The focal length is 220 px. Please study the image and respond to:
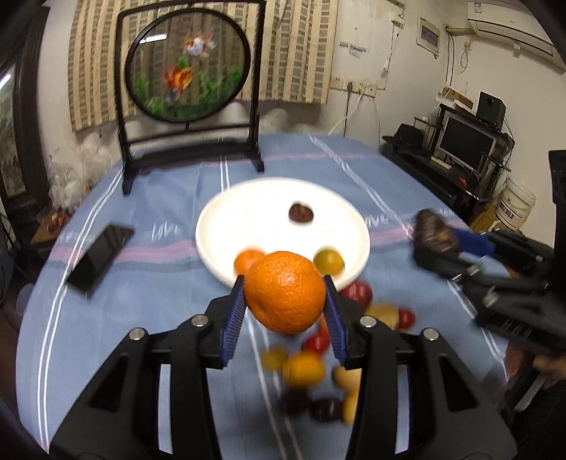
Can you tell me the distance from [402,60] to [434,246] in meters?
1.574

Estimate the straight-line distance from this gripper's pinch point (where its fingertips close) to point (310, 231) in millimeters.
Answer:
223

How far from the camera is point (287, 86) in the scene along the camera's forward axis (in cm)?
88.2

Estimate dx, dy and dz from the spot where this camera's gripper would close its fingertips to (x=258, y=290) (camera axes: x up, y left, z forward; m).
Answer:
(0.005, 0.011, -0.036)

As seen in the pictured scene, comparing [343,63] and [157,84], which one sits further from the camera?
[343,63]

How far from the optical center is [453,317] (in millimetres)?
221

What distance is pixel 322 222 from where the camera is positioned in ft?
1.204

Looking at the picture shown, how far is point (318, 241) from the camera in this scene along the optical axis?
0.332m

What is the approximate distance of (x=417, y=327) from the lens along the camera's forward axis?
0.218 meters

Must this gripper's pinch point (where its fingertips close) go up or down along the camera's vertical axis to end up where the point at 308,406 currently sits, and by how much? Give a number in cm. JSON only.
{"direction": "down", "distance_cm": 12.6}

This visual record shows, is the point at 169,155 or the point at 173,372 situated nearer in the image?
the point at 173,372

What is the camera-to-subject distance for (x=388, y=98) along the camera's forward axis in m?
1.150

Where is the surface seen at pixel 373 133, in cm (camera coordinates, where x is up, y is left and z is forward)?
(61.1, -61.1, 128.4)

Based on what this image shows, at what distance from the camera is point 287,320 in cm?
9.1

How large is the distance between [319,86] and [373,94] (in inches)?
17.71

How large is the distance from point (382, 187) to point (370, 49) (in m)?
1.110

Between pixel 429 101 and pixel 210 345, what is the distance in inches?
74.51

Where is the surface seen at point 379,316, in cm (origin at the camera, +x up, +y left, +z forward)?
(-9.7, -10.2, 19.9)

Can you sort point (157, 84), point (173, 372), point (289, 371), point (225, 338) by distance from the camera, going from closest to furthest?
point (173, 372) < point (225, 338) < point (289, 371) < point (157, 84)

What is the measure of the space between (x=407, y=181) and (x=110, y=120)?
1.340 m

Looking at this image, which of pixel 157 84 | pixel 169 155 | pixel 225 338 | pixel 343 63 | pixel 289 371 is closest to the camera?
pixel 225 338

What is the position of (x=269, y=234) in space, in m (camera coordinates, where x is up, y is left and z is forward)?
(-0.016, 0.021, 0.334)

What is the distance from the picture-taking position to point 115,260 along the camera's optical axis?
0.851 ft

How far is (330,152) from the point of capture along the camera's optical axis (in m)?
0.608

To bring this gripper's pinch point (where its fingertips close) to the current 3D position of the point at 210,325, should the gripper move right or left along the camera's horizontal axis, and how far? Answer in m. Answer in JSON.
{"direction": "left", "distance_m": 0.027}

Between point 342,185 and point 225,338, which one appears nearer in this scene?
point 225,338

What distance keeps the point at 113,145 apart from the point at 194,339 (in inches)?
52.70
